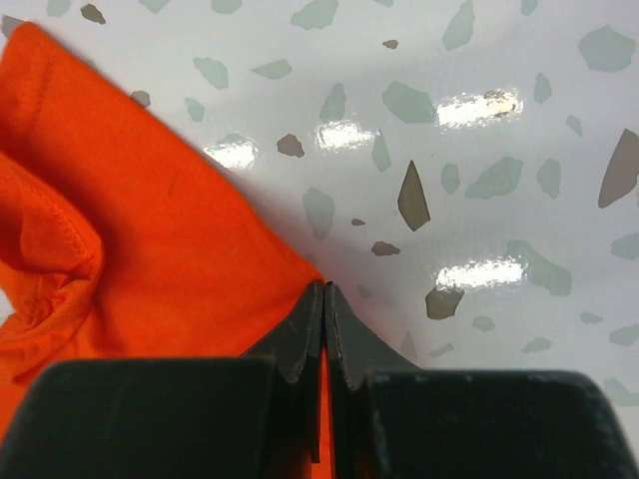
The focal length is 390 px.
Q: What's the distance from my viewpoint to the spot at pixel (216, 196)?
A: 162 millimetres
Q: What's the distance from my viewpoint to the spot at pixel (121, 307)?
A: 181 millimetres
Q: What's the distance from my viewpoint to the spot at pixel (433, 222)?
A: 156 millimetres
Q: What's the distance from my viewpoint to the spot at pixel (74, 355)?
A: 187 millimetres
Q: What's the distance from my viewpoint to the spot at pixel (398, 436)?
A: 30 millimetres
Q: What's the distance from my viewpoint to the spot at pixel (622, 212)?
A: 144 millimetres
